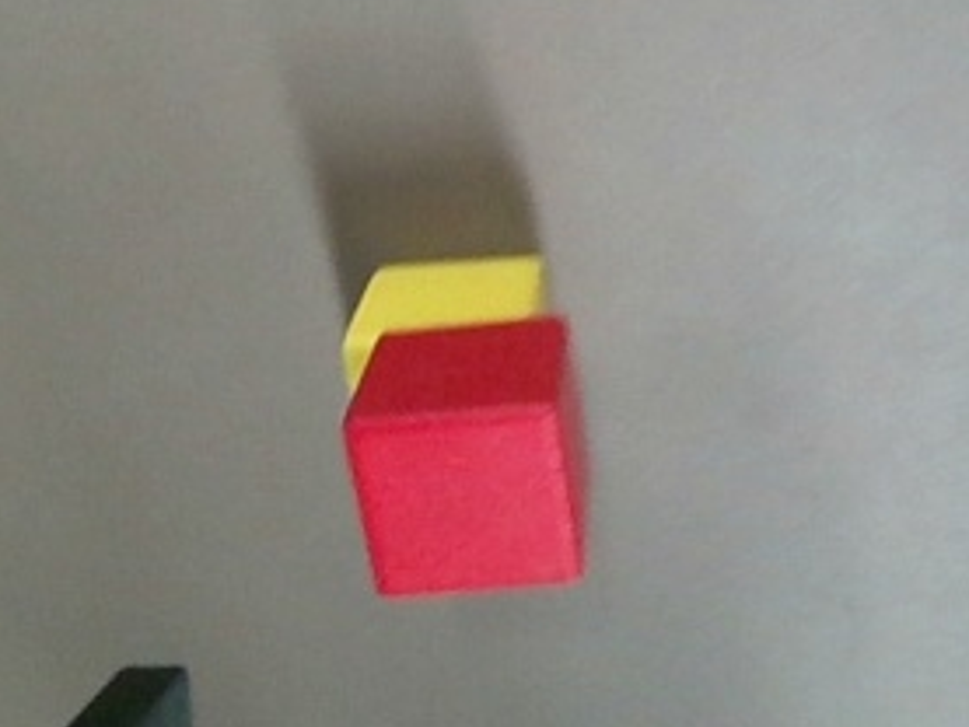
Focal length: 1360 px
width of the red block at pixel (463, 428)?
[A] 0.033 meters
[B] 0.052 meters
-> B
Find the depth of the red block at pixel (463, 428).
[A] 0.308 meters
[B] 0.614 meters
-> A
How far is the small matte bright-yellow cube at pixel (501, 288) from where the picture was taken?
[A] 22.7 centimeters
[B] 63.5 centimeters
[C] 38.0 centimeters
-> C
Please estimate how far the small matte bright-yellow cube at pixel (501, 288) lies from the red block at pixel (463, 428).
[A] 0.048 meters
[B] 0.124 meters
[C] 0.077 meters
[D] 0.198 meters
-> C
